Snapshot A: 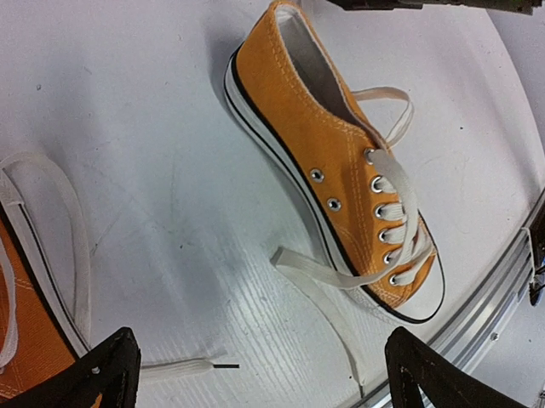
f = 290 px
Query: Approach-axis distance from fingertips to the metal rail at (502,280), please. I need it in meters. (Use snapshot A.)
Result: That'd be 0.148 m.
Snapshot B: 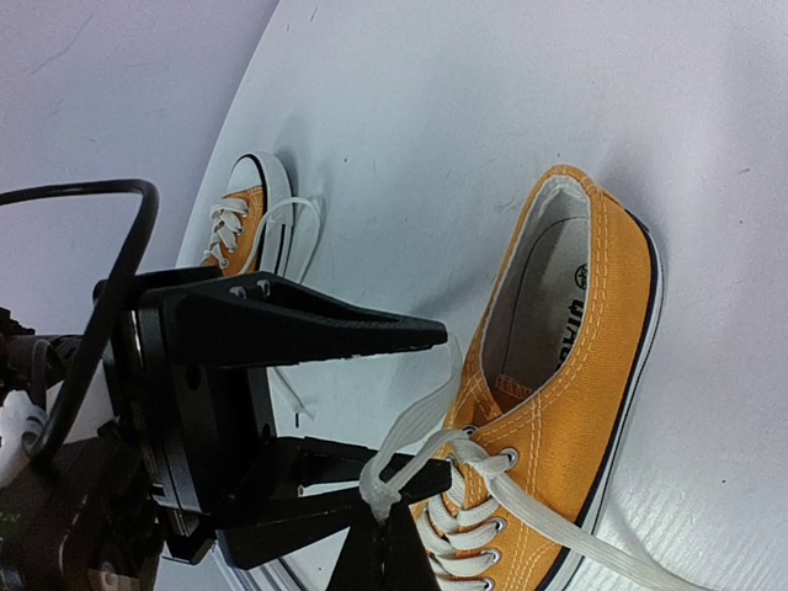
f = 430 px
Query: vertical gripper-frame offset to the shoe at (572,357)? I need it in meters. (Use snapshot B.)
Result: The shoe at (572,357) is 0.009 m up.
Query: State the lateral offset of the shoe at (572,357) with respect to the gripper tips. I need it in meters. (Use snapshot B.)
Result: Should be 0.062 m to the right.
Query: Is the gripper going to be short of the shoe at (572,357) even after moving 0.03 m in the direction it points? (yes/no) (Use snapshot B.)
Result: Yes.
